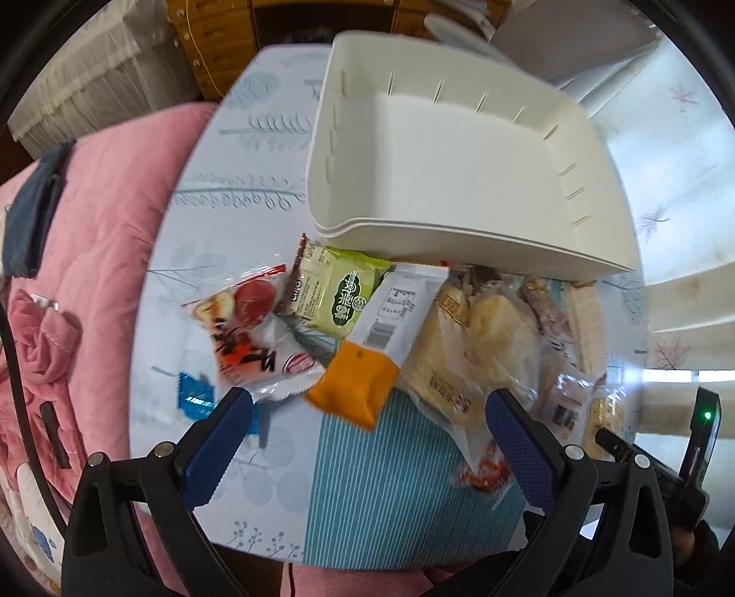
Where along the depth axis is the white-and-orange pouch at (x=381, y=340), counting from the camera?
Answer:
Around 17.4cm.
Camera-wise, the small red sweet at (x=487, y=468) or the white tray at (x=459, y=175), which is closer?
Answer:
The closer one is the small red sweet.
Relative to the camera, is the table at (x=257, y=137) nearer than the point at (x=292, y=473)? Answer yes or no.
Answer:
No.
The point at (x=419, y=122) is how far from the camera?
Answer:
It's roughly 28.0cm from the lens.
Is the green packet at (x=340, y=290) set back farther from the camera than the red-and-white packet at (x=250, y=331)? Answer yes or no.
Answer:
Yes.
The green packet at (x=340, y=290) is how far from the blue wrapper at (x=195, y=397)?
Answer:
About 15.2cm, straight-line.
